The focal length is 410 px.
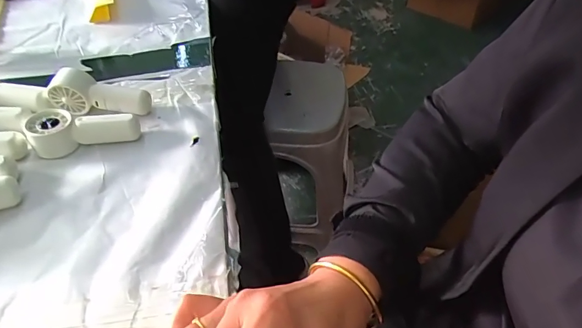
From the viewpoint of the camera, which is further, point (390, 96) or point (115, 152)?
point (390, 96)

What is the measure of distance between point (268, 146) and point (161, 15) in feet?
1.166

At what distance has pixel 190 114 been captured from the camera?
49.1cm

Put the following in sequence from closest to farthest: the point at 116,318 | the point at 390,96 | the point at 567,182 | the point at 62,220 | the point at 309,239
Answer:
the point at 567,182, the point at 116,318, the point at 62,220, the point at 309,239, the point at 390,96

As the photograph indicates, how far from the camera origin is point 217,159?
43.6cm

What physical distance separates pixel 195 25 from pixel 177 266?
0.429 meters

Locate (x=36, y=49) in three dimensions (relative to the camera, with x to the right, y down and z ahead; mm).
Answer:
(-362, -162, 583)

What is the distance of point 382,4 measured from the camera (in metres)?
2.198

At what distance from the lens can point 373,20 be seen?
2.101m

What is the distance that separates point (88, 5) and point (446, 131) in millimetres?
619

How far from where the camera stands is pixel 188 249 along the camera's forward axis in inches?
14.31

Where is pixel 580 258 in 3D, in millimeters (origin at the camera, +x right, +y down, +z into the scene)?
(132, 43, 187)

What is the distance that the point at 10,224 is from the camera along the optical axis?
0.377 m

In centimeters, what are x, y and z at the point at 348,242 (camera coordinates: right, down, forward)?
(4.5, 6.1, 32.1)

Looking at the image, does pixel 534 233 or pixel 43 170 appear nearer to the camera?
pixel 534 233

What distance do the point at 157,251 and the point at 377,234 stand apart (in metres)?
0.191

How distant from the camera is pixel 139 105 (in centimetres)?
48.9

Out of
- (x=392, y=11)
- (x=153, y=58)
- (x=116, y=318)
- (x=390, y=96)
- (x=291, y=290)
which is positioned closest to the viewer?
(x=291, y=290)

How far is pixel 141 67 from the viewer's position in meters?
0.584

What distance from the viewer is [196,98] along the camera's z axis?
0.516 metres

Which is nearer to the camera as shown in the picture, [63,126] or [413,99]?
[63,126]

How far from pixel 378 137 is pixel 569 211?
1353mm
